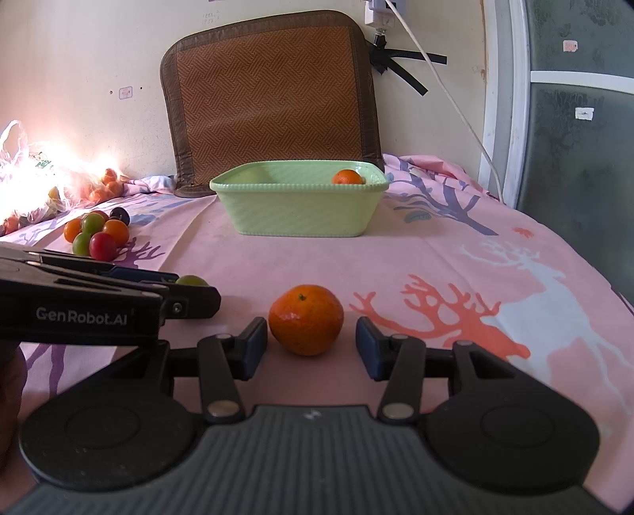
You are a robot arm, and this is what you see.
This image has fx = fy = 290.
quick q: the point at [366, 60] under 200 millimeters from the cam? no
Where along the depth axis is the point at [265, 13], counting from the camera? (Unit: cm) 40.1 centimeters
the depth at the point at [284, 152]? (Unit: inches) 20.3 inches
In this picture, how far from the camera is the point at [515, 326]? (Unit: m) 0.156 meters
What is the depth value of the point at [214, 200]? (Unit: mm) 396 millimeters
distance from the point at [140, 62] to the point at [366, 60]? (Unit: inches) 17.2 inches
